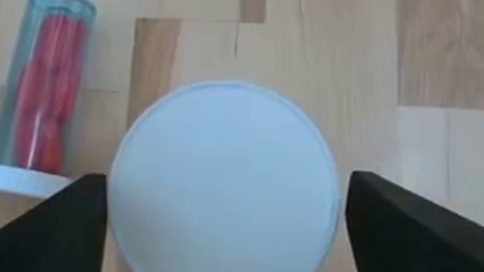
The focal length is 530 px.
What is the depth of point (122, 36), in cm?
18.0
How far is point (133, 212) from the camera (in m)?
0.101
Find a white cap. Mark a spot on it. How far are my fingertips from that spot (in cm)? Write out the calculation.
Where the fingertips would meet: at (230, 195), depth ≈ 10.9 cm
White cap: at (220, 198), depth ≈ 10.0 cm
Ahead = object depth - fingertip depth = 10.0 - 10.9 = -0.9 cm
Right of the fingertips ≈ -0.3 cm
Down from the fingertips ≈ -0.1 cm
Distance = √(ahead² + right² + down²) = √((-0.9)² + (-0.3)² + (-0.1)²) = 1.0 cm
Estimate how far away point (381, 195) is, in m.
0.092
